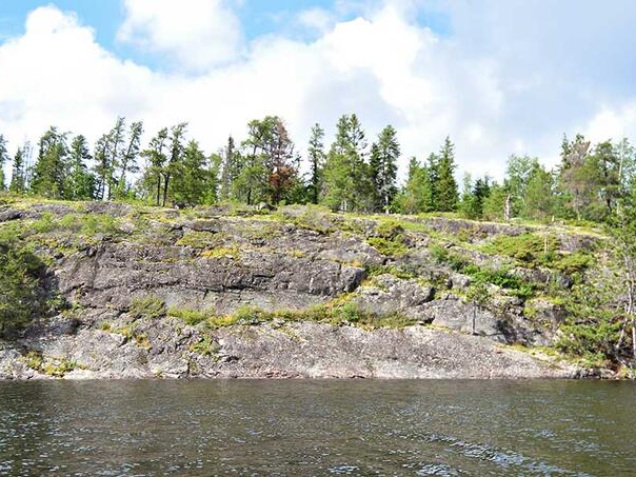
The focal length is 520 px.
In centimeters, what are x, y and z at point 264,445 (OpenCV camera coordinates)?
(-196, 763, 1925)

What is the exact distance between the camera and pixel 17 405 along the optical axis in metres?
27.0

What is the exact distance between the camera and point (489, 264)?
5772cm

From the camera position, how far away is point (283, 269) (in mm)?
55557

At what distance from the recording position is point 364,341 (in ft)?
154

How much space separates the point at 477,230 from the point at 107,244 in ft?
147

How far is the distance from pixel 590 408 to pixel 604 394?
23.0 feet

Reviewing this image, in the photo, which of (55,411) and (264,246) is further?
(264,246)

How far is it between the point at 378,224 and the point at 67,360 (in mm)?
37656

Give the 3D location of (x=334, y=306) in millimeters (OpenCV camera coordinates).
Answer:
(1584, 6738, 51755)

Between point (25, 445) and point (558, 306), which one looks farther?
point (558, 306)

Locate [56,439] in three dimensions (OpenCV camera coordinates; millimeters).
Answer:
(-9923, 7628, 19538)

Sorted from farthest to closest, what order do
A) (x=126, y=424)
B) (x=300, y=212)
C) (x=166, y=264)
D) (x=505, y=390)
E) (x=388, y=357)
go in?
(x=300, y=212) → (x=166, y=264) → (x=388, y=357) → (x=505, y=390) → (x=126, y=424)

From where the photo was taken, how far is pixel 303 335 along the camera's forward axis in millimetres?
47391

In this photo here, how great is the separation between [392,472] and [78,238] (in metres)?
50.5

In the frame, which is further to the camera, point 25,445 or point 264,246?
point 264,246

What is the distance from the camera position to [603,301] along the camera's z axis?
51.9 metres

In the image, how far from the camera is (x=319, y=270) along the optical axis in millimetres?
55421

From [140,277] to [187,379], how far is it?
15.3 m

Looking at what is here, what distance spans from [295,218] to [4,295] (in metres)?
33.3

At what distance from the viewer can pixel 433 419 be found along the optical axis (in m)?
25.1

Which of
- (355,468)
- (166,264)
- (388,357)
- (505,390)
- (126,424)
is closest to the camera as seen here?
(355,468)

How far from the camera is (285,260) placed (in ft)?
185
